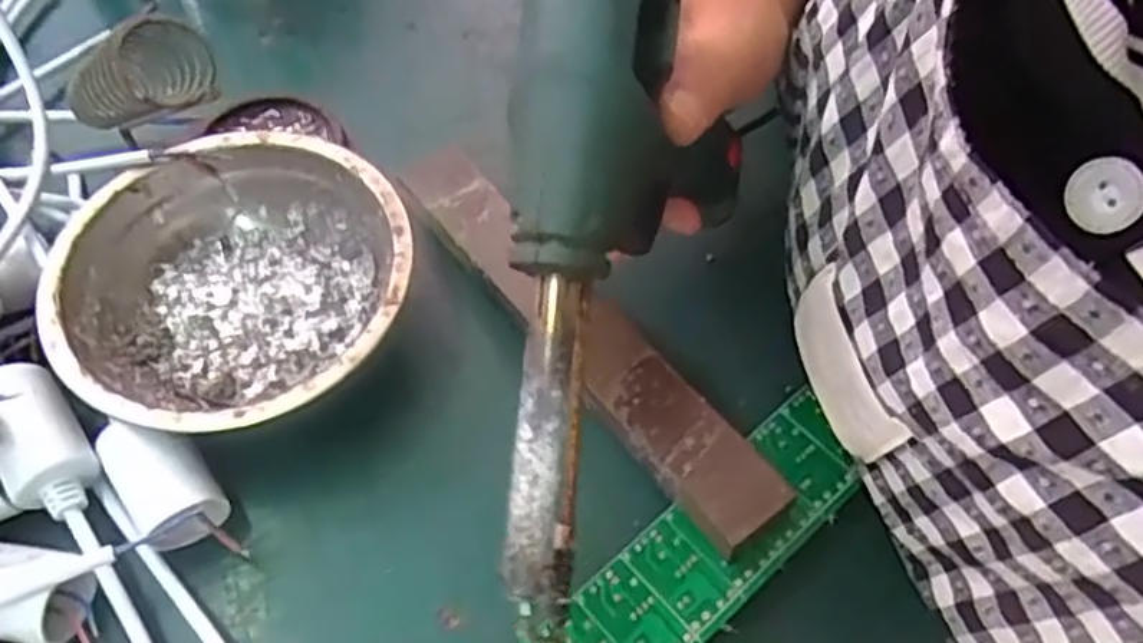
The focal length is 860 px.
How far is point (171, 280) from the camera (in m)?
0.307
